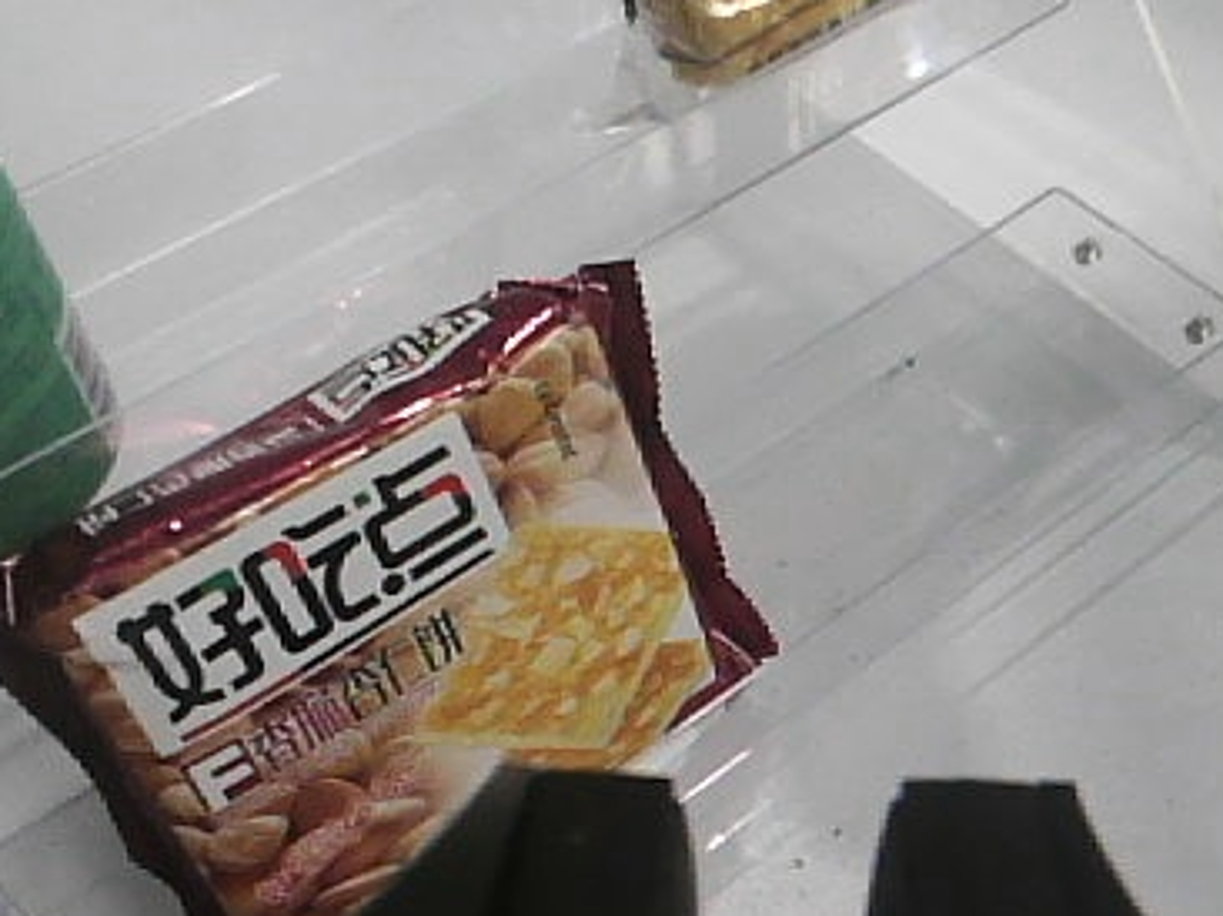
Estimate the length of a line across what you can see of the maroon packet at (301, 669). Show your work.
Actual span ≈ 13.5 cm
Opposite edges: (100, 791), (669, 448)
Span in pixels = √((669 − 100)² + (791 − 448)²) = 664 px
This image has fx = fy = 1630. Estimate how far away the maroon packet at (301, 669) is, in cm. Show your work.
Depth = focal length × actual span / span in pixels = 1630 × 13.5 / 664 = 33.1 cm
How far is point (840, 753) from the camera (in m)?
0.416
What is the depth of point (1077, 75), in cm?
58.4
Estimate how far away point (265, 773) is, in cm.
32.7
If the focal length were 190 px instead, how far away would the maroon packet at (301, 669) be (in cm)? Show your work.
Depth = focal length × actual span / span in pixels = 190 × 13.5 / 664 = 3.9 cm
